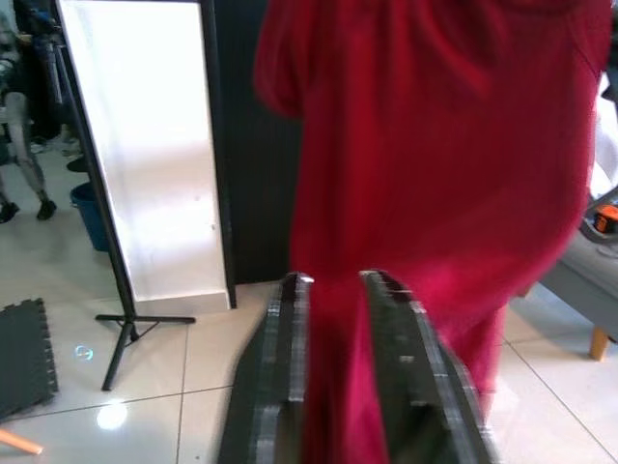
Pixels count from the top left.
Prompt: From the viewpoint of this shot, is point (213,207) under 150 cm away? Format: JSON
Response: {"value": true}

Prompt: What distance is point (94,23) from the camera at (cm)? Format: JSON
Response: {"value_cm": 94}

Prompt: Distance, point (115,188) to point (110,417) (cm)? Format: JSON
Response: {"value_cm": 60}

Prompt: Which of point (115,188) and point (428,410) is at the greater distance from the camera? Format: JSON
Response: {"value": "point (115,188)"}

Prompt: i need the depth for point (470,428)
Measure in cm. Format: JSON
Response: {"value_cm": 6}

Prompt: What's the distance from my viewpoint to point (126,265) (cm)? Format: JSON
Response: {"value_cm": 117}

